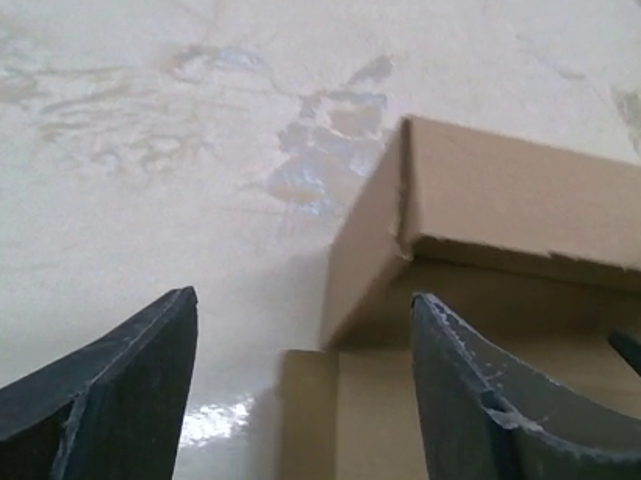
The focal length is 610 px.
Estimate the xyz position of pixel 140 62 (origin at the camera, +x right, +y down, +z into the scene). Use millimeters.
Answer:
(-88, -87, 294)

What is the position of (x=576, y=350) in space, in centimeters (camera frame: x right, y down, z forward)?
(11.3, 4.8, 26.6)

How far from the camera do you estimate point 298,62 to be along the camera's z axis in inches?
12.51

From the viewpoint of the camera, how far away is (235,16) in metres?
0.322

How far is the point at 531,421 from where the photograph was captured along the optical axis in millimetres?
76

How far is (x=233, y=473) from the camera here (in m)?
0.223

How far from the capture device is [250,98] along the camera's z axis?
0.300 metres

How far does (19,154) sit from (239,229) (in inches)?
3.88

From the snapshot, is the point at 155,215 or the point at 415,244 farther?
the point at 155,215

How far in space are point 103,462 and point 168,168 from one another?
19.6 cm

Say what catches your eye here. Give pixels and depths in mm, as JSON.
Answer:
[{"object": "folded wall", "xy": [528, 194], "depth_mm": 189}]

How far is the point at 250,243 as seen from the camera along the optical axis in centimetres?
26.5

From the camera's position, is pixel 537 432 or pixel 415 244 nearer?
pixel 537 432

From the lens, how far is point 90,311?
0.774 feet

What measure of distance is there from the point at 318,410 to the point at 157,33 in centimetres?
20.2

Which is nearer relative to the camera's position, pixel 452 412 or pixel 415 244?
pixel 452 412

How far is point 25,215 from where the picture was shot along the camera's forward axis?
247 mm

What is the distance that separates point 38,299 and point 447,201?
0.521 ft
